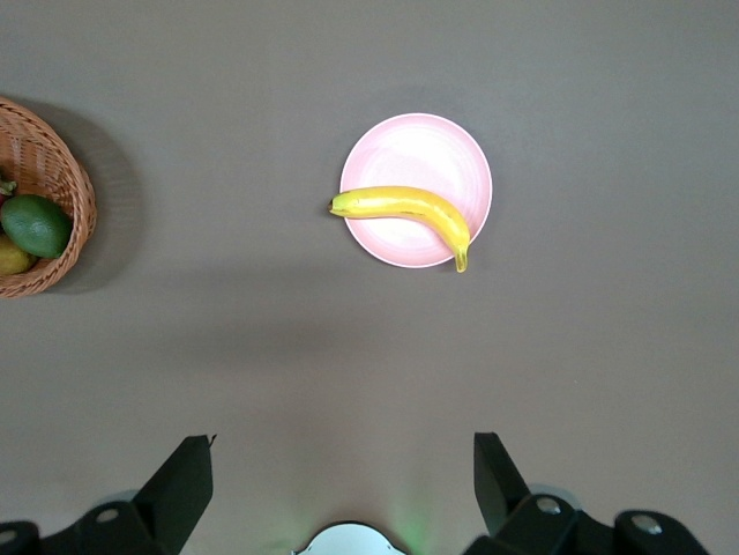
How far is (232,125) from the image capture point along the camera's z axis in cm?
58.6

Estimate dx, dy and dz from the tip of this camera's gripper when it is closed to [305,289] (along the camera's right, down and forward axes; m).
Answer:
(-0.083, -0.045, 0.466)

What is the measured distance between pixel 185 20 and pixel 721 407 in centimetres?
93.3

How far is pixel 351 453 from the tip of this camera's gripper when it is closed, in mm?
556

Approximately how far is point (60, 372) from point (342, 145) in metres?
0.527

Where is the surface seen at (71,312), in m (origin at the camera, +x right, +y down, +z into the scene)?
(-0.431, 0.048, 0.633)

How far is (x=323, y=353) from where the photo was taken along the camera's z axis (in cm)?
64.8

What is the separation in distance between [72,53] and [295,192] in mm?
330

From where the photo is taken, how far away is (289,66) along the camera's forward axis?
1.878ft

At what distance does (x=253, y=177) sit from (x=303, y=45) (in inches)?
7.07

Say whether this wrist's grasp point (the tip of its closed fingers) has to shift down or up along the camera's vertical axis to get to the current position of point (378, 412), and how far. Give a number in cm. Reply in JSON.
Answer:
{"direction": "down", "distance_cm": 13.8}

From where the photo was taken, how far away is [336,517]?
701 millimetres

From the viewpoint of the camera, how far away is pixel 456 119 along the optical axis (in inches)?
23.13

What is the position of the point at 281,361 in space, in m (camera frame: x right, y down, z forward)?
(-0.132, 0.119, 0.650)

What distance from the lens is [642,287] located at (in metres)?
0.633

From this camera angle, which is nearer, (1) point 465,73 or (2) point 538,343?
(1) point 465,73

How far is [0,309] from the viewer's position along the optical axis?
631 millimetres

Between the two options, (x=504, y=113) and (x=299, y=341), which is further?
(x=299, y=341)

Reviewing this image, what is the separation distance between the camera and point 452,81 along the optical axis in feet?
1.896

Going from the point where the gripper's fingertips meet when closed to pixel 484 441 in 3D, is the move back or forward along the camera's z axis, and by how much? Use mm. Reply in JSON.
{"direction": "back", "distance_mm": 19}

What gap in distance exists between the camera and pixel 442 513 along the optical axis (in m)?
0.702

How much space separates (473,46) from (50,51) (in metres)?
0.542

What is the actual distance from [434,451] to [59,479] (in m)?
0.580

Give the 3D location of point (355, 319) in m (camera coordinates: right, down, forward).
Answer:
(-0.024, 0.057, 0.638)

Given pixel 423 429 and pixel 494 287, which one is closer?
pixel 494 287
